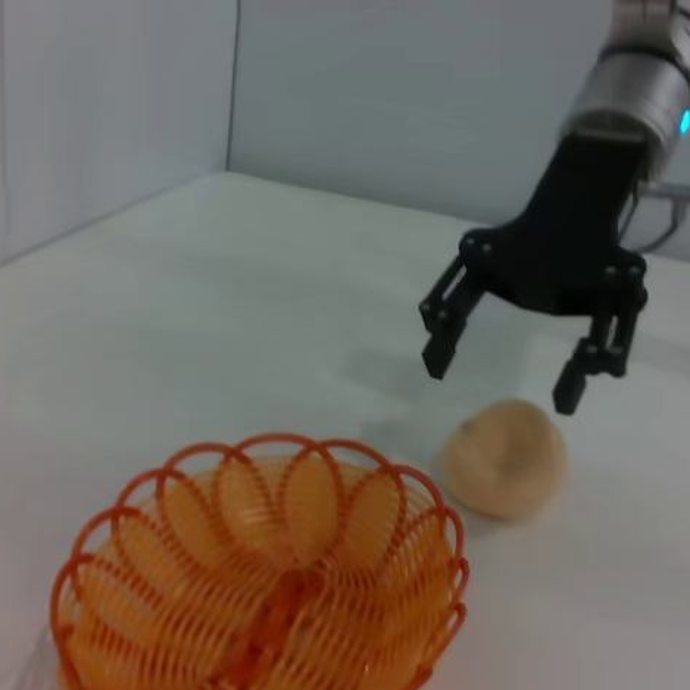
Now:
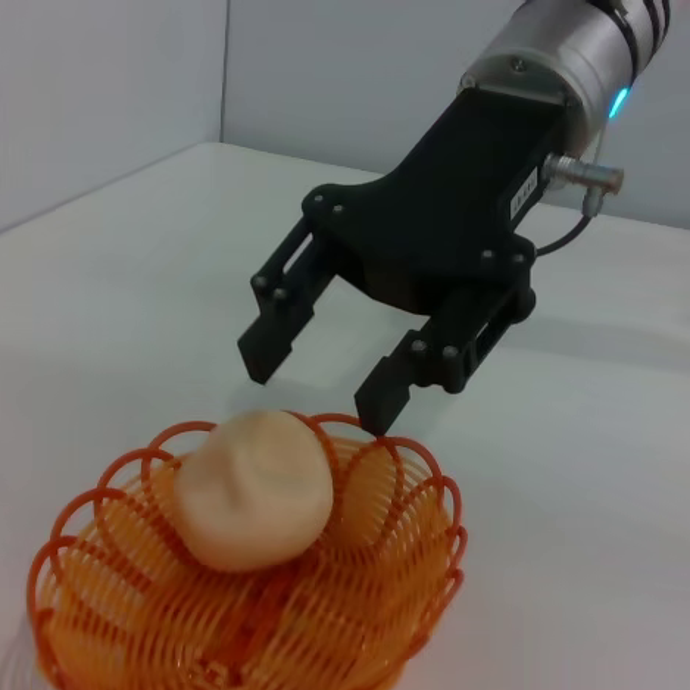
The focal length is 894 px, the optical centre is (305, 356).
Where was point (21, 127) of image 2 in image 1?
[39, 156]
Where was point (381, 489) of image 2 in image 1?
[384, 515]
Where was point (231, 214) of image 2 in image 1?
[240, 242]
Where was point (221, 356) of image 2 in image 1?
[230, 383]
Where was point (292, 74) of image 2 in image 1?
[300, 107]
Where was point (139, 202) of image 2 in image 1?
[150, 229]
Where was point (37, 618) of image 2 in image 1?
[60, 634]
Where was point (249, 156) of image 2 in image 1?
[257, 186]
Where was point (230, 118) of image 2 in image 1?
[239, 148]
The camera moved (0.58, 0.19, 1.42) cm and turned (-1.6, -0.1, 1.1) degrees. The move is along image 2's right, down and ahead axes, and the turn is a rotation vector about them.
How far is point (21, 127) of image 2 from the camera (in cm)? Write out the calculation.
In image 1: (39, 156)
Lens distortion: small
Without the rotation = (39, 156) rotated by (1.6, 0.1, -1.1) degrees = (35, 135)
Parallax in x = 35 − 21 = 14 px
Pixels from centre = 35 − 305 = -270 px
Depth = (focal length × move right − pixels from centre × move ahead) / parallax = (894 × 0.58 − (-270) × 1.42) / 14 = (518.52 − (-383.4)) / 14 = 901.92 / 14 = 64.4 cm
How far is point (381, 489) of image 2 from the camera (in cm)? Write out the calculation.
In image 1: (384, 515)
Lens distortion: small
Without the rotation = (384, 515) rotated by (1.6, 0.1, -1.1) degrees = (388, 488)
Parallax in x = 388 − 381 = 7 px, too small to triangulate
Depth ≈ 41.5 cm
